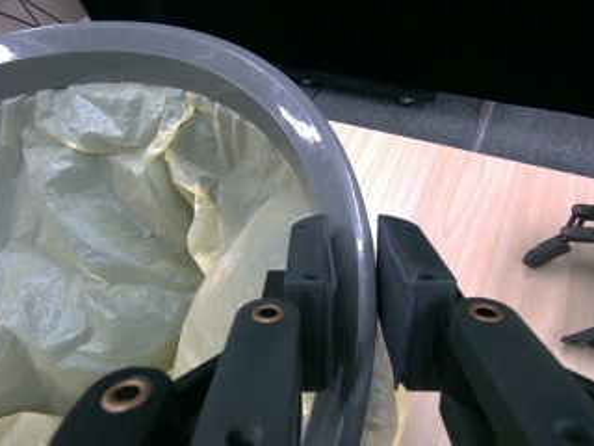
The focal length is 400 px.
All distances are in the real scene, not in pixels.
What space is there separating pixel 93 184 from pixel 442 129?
1335 millimetres

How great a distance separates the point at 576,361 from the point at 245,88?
0.364 meters

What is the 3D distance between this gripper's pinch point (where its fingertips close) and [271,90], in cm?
7.2

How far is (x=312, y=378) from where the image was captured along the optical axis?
8.2 centimetres

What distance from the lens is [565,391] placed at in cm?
5.2

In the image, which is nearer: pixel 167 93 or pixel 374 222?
pixel 167 93

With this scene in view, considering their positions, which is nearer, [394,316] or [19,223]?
[394,316]

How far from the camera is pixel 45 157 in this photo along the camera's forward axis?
0.205 m

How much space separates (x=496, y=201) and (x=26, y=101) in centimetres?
42.8

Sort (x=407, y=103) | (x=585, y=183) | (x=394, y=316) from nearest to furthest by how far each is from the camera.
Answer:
(x=394, y=316) < (x=585, y=183) < (x=407, y=103)

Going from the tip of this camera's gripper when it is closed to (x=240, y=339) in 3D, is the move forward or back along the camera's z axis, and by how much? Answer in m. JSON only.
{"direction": "back", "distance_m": 0.048}

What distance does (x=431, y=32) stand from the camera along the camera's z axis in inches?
46.45

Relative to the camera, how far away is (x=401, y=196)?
463 millimetres

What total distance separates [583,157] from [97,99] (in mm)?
1421

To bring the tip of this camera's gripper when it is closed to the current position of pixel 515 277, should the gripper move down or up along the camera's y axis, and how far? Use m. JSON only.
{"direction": "down", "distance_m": 0.047}

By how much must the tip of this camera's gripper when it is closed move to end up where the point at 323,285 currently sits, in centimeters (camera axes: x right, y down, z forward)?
(-1.1, 0.4, -3.5)

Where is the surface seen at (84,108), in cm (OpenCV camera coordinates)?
(-10.0, -5.4, 19.6)

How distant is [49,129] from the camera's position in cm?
20.1

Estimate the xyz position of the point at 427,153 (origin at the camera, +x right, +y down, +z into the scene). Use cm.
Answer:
(16.3, -8.7, 49.3)

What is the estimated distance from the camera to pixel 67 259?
21.6 cm

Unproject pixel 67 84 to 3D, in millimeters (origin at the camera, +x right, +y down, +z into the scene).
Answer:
(-107, -65, 194)

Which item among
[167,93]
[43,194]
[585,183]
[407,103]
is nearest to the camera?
[167,93]

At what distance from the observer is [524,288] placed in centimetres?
37.8

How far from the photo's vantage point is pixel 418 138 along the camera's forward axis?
1351mm

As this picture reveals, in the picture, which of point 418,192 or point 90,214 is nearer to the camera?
point 90,214

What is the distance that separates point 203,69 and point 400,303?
13.0 cm

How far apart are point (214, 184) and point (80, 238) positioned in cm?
8.0
